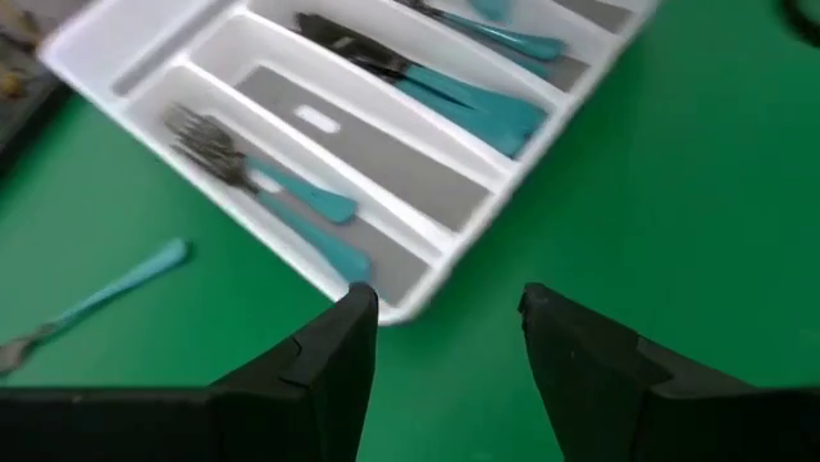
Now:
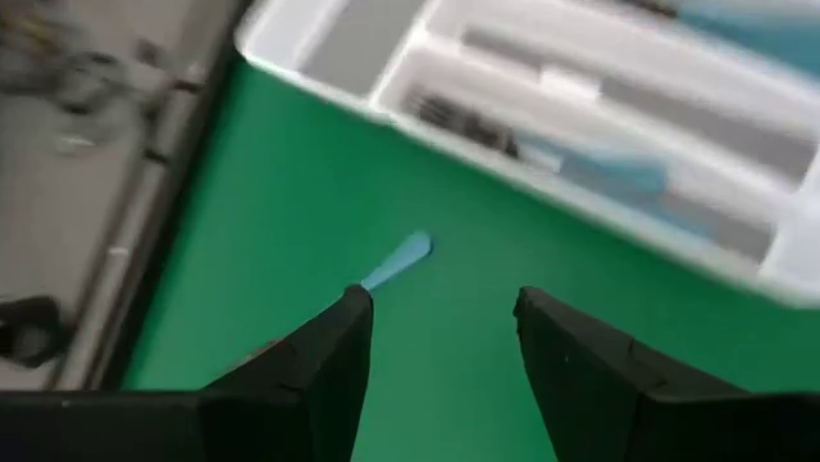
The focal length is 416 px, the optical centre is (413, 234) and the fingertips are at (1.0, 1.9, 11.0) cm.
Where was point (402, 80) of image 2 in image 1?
[164, 98]
